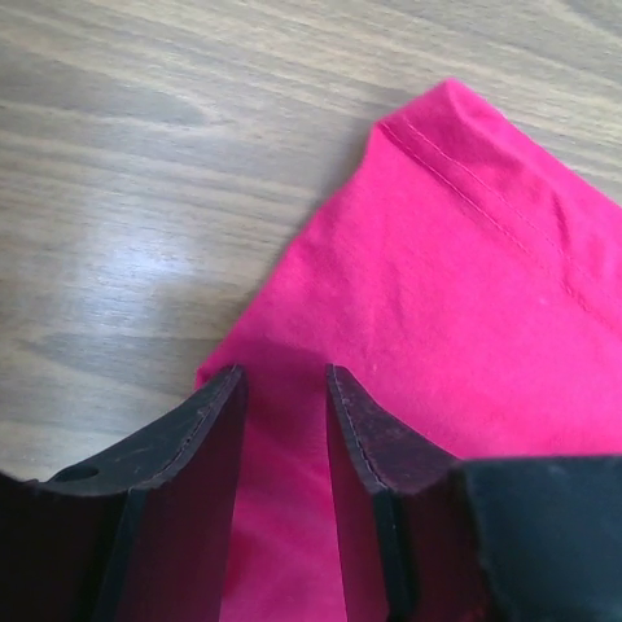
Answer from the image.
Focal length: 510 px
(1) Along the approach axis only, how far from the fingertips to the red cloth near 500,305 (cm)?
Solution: 2.2
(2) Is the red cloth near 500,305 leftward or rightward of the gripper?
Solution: right
